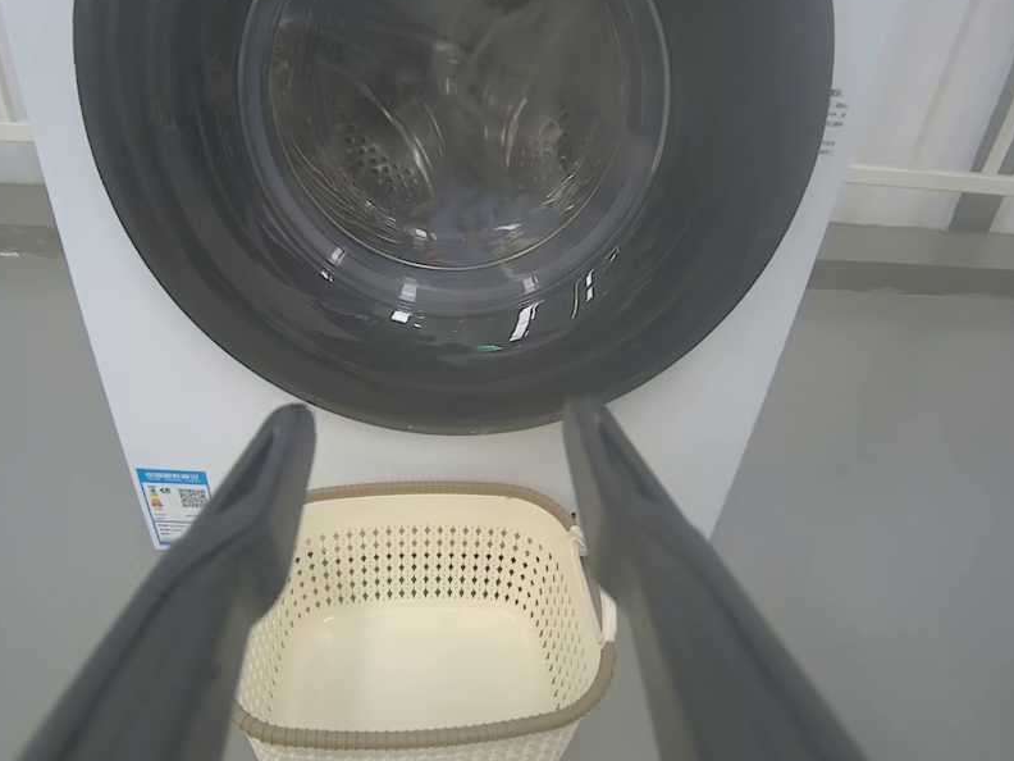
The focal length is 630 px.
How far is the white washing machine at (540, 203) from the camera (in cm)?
45.0
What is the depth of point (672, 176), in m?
0.413
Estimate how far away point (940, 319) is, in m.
1.135
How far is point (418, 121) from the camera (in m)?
0.452
